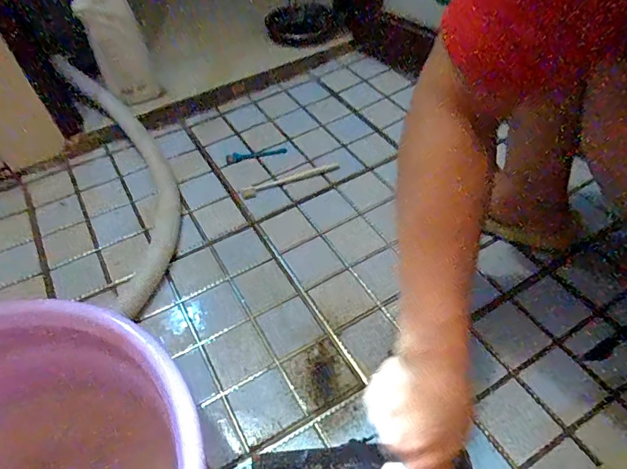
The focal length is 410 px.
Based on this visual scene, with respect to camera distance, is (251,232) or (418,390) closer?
(418,390)

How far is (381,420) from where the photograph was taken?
1.034ft

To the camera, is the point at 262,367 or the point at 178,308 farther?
the point at 178,308

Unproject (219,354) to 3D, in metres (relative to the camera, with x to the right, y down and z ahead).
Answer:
(-0.116, 0.149, 0.493)

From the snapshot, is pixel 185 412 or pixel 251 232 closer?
pixel 185 412

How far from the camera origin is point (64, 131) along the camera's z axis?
27.99 inches

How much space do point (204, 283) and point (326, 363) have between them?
0.202 metres

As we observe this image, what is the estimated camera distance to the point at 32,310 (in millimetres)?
378

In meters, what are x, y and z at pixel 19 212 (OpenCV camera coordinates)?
(-0.475, -0.036, 0.639)

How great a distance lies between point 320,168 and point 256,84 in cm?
27.2

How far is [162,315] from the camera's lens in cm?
52.3

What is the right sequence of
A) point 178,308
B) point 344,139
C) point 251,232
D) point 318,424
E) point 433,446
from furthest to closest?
point 344,139 → point 251,232 → point 178,308 → point 318,424 → point 433,446

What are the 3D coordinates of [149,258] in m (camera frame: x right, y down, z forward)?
(-0.241, 0.036, 0.586)

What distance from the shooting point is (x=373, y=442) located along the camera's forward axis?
0.412 m

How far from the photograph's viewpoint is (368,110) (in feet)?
2.591

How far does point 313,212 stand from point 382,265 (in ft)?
0.457

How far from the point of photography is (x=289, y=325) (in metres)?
0.516

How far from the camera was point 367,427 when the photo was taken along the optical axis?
43.3 cm

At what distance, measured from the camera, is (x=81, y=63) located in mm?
625

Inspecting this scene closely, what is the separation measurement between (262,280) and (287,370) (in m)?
0.133

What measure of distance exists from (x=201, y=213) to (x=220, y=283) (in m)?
0.139

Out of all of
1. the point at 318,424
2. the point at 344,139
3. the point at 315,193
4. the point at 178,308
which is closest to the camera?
the point at 318,424

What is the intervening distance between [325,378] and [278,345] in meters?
0.071
